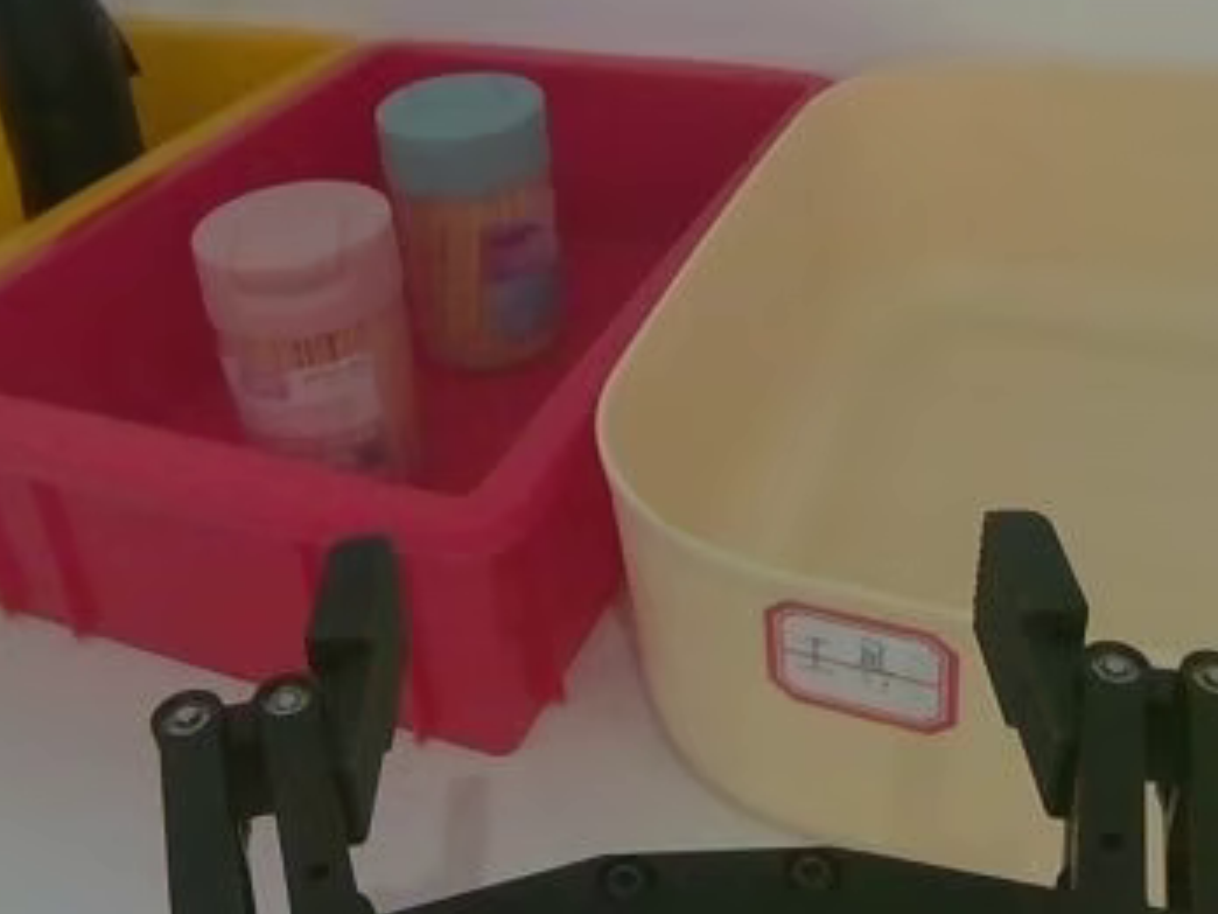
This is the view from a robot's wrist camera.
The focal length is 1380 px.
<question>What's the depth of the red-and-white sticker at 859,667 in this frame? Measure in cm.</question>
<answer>22.6 centimeters.</answer>
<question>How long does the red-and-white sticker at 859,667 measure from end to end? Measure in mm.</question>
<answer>32 millimeters.</answer>
